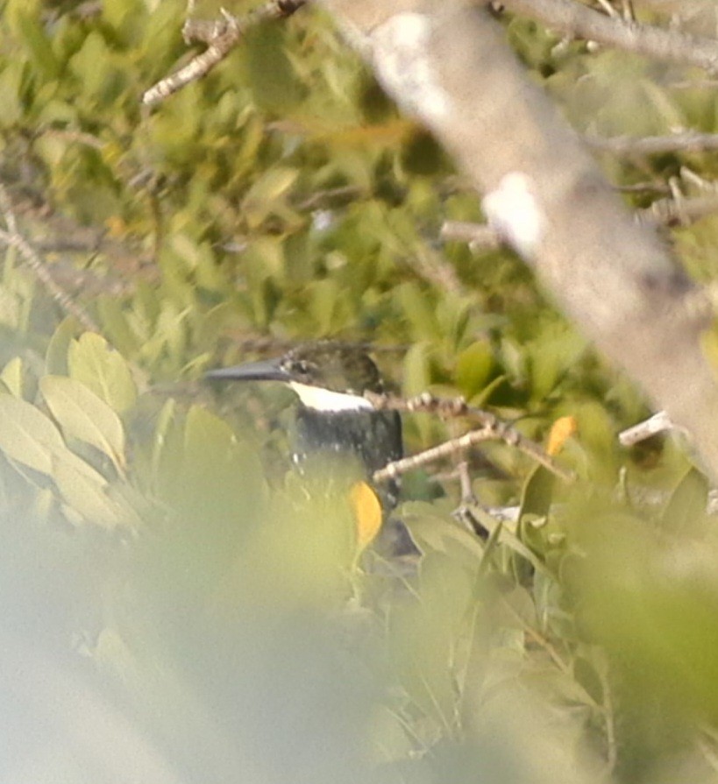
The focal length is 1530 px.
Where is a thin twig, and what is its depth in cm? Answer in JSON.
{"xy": [461, 441], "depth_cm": 66.5}
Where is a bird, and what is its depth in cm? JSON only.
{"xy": [338, 425], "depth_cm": 84.3}
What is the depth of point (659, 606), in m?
0.480
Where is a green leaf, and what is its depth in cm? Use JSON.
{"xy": [85, 416], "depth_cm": 65.5}
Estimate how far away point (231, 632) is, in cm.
56.0
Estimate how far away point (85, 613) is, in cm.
62.0
